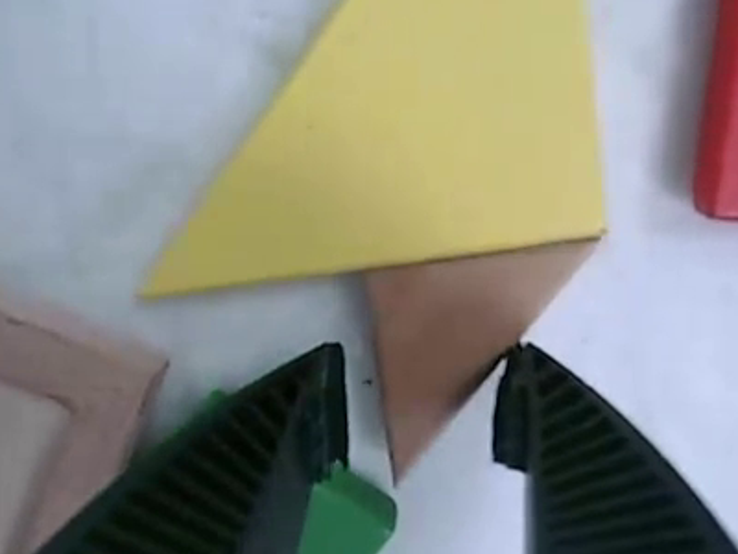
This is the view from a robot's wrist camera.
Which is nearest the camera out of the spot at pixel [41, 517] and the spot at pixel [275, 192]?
spot at pixel [275, 192]
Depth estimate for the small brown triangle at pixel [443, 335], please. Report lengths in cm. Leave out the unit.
13.0
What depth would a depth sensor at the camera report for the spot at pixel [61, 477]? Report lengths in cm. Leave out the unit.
14.4
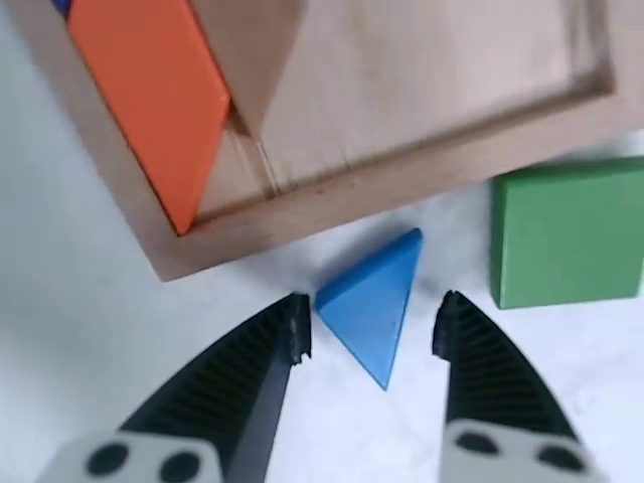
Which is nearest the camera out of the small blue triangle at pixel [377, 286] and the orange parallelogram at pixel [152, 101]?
orange parallelogram
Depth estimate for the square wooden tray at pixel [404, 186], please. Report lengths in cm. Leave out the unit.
11.3
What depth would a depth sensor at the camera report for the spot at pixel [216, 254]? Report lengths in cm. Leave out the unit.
11.7
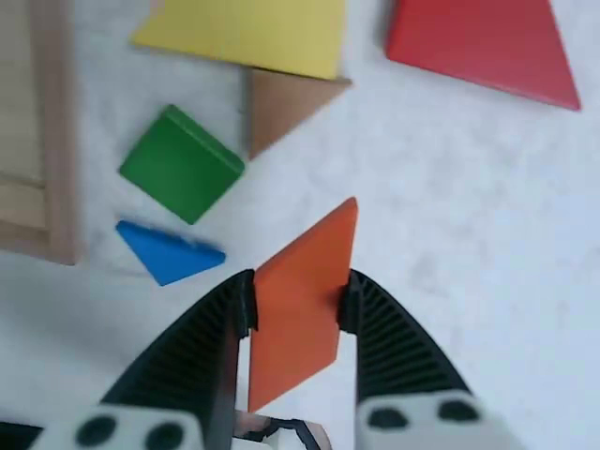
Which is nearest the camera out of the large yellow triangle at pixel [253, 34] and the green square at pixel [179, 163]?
large yellow triangle
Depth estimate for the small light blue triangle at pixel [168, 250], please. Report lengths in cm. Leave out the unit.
18.5
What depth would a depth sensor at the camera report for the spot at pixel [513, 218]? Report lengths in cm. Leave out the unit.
17.3
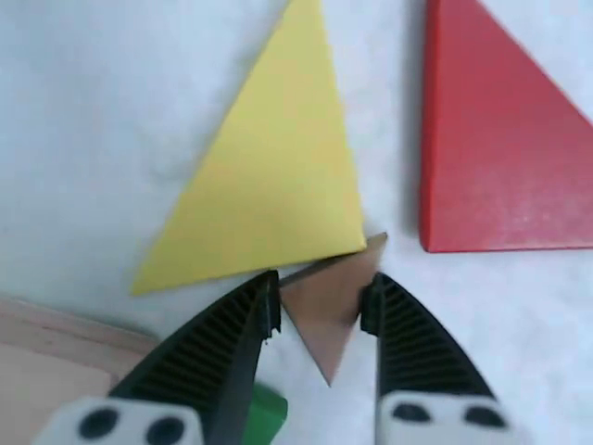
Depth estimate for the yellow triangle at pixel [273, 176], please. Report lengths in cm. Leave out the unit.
11.4
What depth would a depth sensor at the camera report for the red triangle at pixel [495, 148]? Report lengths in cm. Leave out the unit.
10.4
